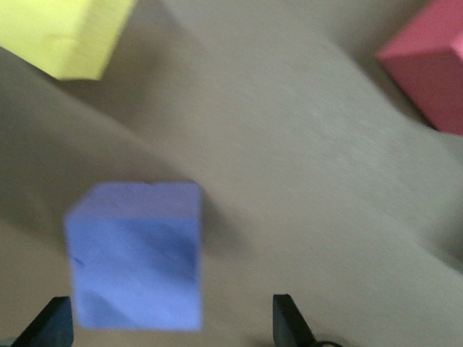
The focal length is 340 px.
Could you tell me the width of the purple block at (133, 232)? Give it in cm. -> 5.8
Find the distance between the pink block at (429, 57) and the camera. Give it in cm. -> 14.8
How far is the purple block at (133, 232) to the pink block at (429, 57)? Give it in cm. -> 15.1
